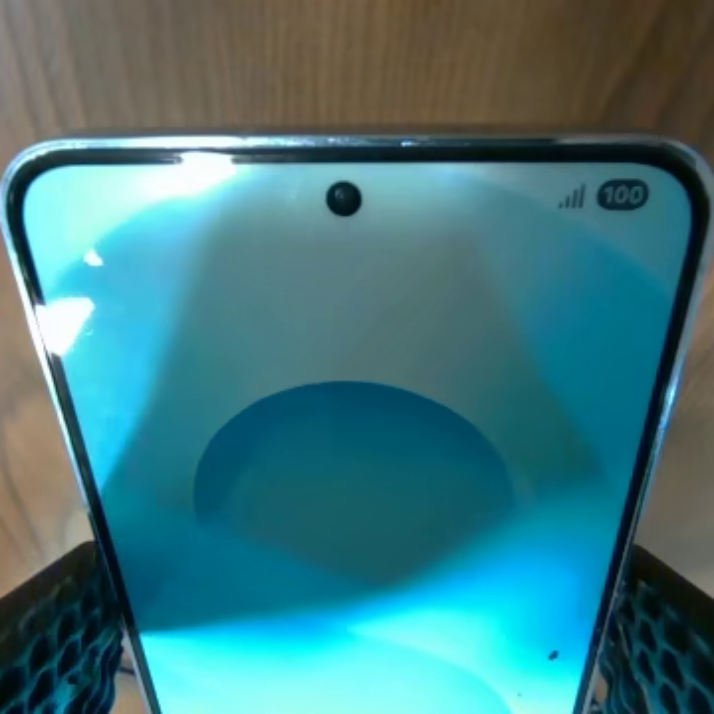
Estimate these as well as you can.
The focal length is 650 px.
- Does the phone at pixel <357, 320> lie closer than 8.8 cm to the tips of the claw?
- yes
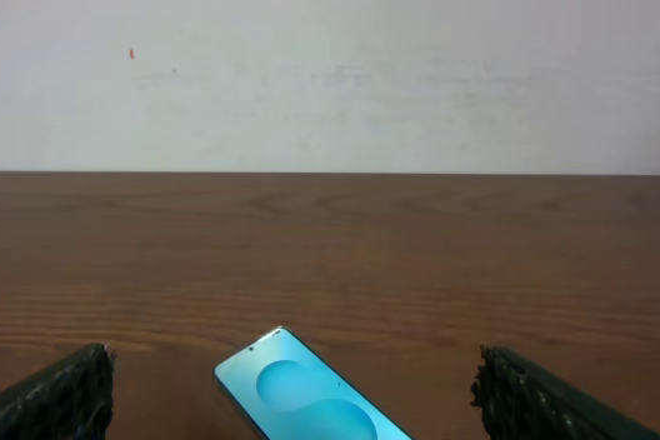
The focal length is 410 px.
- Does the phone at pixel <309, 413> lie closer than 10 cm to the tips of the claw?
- no
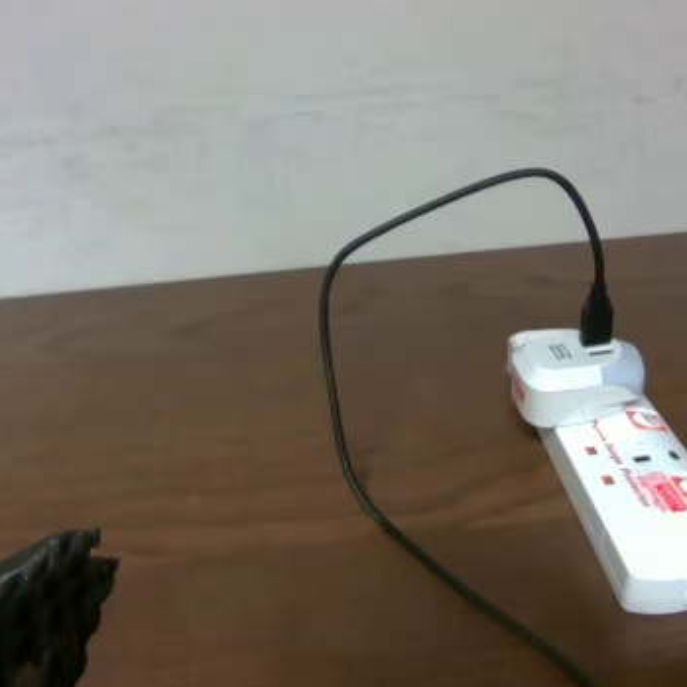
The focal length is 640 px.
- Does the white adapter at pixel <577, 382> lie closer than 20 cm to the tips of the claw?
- no
